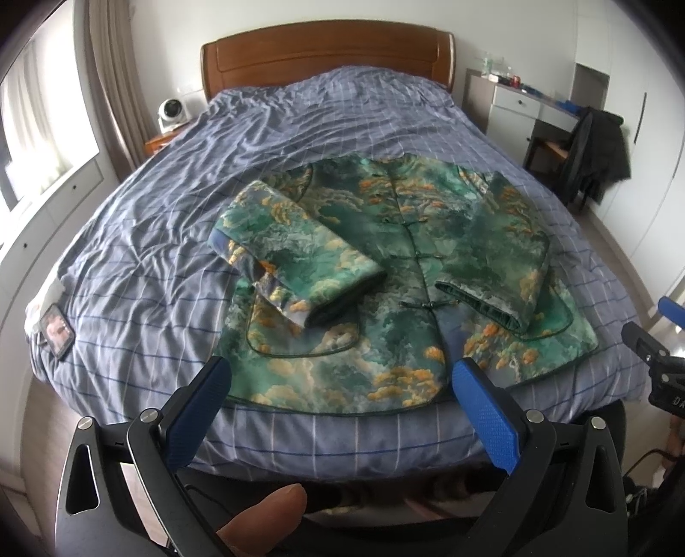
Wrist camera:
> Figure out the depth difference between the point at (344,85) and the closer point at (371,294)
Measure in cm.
about 85.7 centimeters
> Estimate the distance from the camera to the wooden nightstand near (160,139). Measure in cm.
about 143.3 centimeters
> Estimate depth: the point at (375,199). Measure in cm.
about 51.8 centimeters
